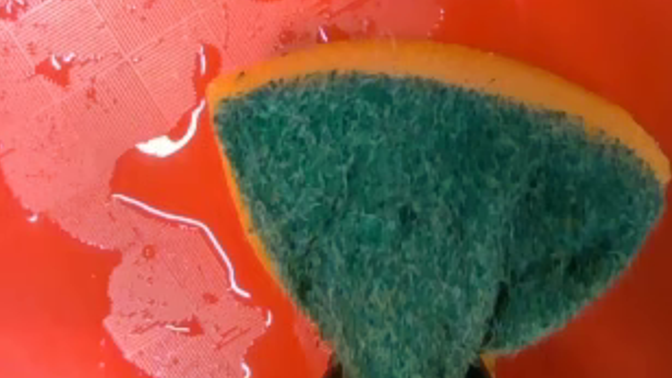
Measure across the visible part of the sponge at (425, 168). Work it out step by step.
True size ≈ 4.4 cm
Endpoints: (295, 301), (526, 66)
Size in the image = √((526 − 295)² + (301 − 66)²) = 330 px
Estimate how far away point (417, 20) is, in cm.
10.4
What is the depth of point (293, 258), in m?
0.082
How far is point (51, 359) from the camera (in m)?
0.106
